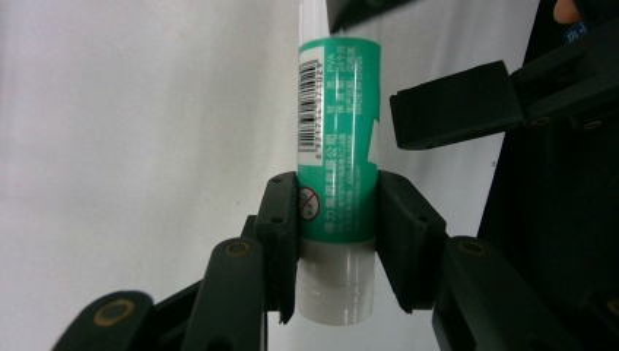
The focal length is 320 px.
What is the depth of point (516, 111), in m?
0.102
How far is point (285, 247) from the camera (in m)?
0.067
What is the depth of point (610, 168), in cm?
19.2
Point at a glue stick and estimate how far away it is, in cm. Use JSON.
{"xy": [337, 60], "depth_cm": 7.5}
